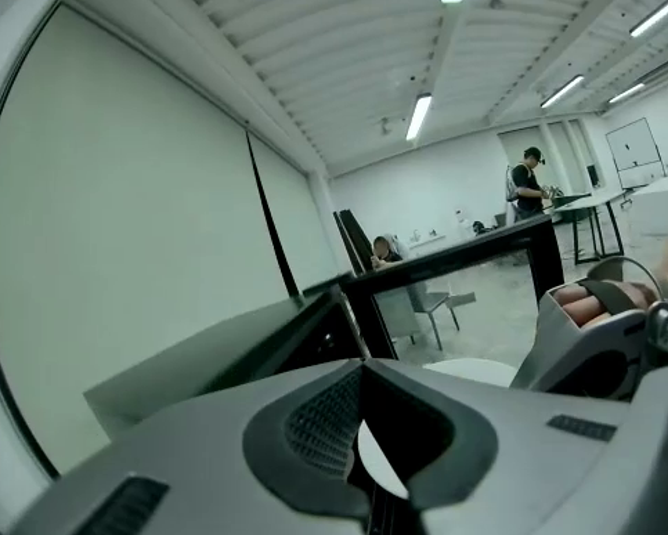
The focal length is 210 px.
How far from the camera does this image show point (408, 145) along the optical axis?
3.943 meters

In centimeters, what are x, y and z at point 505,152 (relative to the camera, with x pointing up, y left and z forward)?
(284.7, -415.9, 368.7)

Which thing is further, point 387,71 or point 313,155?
point 313,155

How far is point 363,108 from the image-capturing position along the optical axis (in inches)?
99.22

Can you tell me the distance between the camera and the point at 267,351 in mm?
195

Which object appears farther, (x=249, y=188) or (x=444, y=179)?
(x=444, y=179)

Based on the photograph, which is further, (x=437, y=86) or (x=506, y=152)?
(x=506, y=152)

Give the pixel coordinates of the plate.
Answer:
[475, 373]

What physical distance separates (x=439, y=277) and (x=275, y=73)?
2377mm

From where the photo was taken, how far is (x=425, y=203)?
13.512ft

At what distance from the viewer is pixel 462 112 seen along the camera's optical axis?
311.0cm

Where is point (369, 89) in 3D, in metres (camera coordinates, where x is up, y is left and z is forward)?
(2.285, -0.396, 2.126)

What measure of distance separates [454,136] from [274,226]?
4.566 metres

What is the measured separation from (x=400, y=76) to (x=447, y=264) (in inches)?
117.00

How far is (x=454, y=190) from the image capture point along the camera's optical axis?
3985 millimetres

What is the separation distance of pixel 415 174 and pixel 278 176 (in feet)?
10.442

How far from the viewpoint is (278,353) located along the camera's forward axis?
206 mm

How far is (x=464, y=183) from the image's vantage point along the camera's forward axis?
3.935 m
